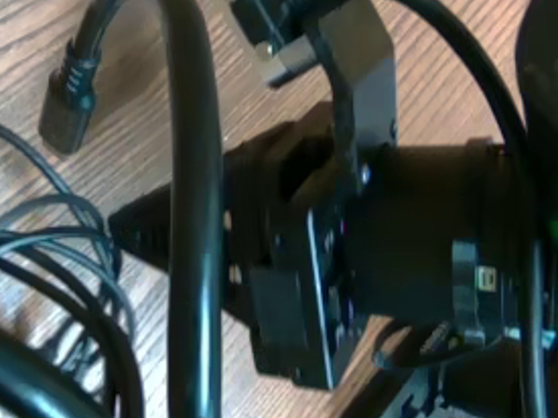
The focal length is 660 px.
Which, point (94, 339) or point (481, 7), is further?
point (481, 7)

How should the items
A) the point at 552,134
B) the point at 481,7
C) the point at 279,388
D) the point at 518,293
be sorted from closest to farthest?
the point at 552,134
the point at 518,293
the point at 279,388
the point at 481,7

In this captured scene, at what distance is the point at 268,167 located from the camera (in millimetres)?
200

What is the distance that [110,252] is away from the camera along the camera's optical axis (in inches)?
12.43

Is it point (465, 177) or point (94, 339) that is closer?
point (465, 177)

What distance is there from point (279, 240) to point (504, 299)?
6.4 cm

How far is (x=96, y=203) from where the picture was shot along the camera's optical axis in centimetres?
31.1

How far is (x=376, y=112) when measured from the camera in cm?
20.2

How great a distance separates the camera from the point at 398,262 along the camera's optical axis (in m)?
0.195

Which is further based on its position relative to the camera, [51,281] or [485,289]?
[51,281]

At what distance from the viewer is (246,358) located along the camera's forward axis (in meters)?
0.395

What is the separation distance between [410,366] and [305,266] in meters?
0.308

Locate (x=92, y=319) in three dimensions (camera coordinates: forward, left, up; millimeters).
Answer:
(308, 90, -53)

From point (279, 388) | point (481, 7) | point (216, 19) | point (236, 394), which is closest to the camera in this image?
point (216, 19)

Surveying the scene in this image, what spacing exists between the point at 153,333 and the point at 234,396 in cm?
7.9

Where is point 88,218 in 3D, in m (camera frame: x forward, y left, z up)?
(0.307, 0.091, -0.004)

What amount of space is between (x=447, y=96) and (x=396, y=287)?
0.319 m

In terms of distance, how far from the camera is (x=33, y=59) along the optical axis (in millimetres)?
281

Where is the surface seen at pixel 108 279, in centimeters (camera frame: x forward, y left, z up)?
(31.4, 8.4, -3.4)

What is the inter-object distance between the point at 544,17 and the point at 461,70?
38.5 centimetres

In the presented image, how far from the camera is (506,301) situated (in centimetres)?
18.7

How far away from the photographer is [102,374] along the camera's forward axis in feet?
1.045

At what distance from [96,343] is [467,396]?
0.863 ft
